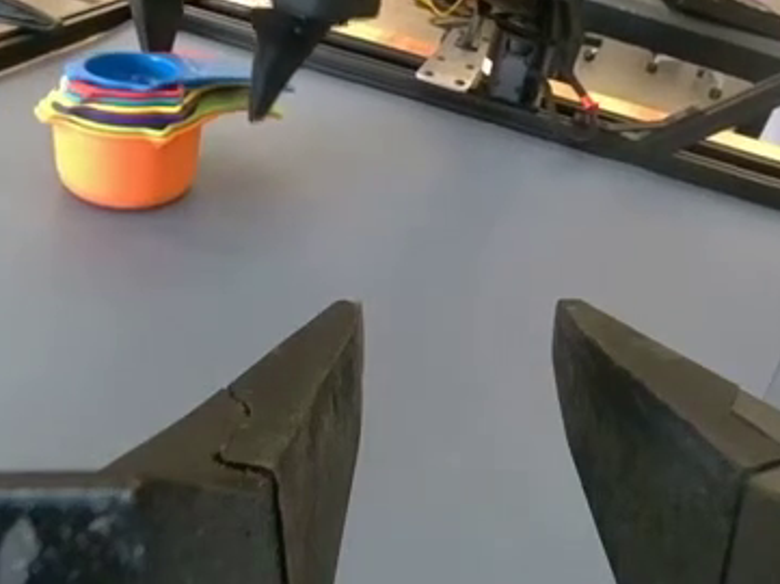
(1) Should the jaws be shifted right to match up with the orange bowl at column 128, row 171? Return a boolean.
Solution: false
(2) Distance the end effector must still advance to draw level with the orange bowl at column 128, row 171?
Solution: 28 cm
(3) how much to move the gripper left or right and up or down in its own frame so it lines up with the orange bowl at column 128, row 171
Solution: left 16 cm; down 6 cm
